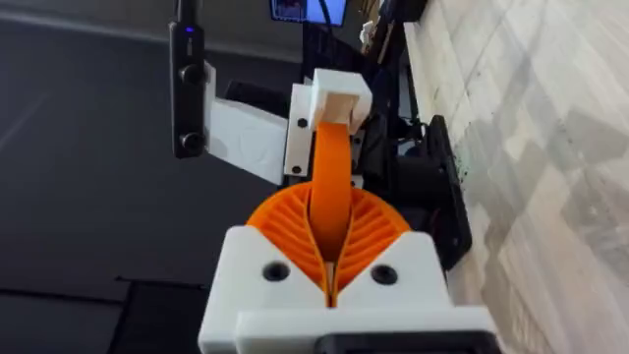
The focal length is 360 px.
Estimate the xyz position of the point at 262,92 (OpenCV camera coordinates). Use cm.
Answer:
(-5.8, -8.1, 37.0)

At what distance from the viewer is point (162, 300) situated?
1.77 metres

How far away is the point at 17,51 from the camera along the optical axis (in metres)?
3.31

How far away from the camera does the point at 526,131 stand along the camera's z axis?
12.11 inches

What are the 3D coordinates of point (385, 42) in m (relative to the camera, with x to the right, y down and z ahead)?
(0.272, -0.525, 1.463)

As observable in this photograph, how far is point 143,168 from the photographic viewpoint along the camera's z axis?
278.4cm

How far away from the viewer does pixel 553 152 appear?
27.1 centimetres

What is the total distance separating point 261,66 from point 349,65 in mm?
3101

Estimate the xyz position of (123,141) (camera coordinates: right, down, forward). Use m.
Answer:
(-1.583, -0.248, 2.911)

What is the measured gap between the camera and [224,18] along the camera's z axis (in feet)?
11.76

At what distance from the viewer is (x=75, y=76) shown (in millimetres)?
3252

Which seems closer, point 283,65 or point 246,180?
point 246,180

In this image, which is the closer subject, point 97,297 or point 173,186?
point 97,297

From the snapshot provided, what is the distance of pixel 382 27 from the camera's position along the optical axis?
149.7 centimetres

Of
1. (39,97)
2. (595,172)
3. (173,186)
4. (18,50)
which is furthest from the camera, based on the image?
(18,50)

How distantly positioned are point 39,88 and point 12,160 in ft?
2.56

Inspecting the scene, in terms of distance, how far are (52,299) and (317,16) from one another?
87.02 inches

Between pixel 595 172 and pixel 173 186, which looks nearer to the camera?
pixel 595 172

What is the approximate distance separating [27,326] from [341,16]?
7.845 feet

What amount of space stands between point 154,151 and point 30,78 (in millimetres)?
1402

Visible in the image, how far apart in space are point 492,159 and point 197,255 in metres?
2.35

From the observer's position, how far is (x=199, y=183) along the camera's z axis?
2771 millimetres

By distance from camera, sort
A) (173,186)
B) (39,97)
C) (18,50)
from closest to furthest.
1. (173,186)
2. (39,97)
3. (18,50)
